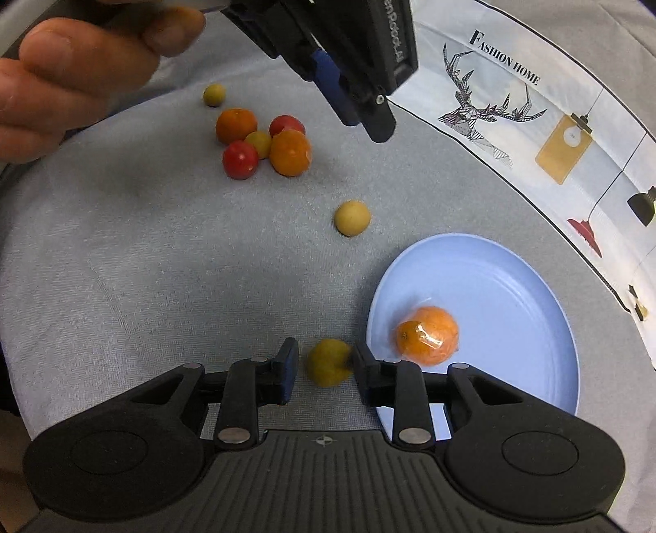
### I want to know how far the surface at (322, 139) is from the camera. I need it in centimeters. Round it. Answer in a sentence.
It's roughly 29 centimetres from the lens.

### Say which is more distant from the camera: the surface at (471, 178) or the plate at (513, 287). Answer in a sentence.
My answer is the surface at (471, 178).

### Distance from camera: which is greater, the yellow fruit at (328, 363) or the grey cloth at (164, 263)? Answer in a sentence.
The grey cloth is the farther one.

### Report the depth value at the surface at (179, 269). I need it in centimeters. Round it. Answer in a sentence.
The depth is 19 centimetres.

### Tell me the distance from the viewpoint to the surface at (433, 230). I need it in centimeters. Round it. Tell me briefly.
Estimated at 26 centimetres.

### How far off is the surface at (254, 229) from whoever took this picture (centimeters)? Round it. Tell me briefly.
22 centimetres or so.

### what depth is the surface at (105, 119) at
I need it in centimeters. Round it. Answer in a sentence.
It's 25 centimetres away.

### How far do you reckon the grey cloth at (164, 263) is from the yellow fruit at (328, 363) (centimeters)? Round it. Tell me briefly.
Looks like 13 centimetres.

